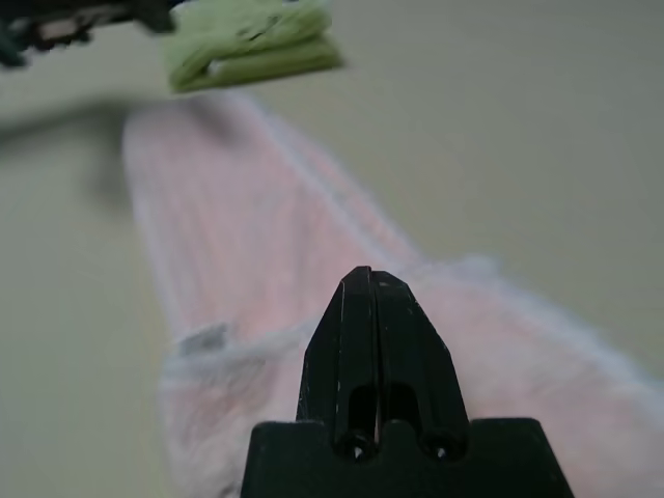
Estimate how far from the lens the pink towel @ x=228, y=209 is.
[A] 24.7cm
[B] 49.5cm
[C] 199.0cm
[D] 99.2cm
A
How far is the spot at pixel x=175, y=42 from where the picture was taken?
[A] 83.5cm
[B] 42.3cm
B
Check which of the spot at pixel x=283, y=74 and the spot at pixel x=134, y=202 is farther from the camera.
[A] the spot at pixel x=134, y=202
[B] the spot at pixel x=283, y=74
B
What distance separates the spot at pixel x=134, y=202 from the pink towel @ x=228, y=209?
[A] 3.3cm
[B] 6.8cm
B
